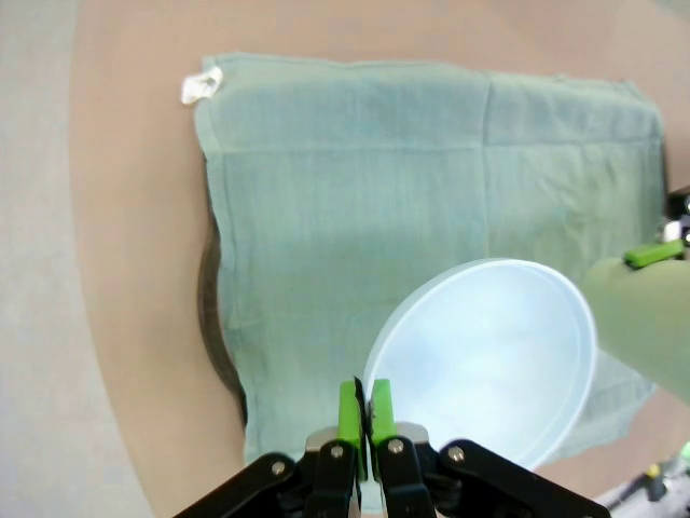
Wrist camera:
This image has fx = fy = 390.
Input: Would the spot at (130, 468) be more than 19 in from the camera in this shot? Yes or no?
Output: No
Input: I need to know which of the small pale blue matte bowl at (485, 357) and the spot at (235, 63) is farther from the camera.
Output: The spot at (235, 63)
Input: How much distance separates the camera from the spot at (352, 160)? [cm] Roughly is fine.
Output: 25 cm
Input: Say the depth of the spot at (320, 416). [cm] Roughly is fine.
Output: 26 cm
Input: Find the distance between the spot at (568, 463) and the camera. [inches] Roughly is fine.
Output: 13 in
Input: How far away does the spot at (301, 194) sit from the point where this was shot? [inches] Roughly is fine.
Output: 10 in
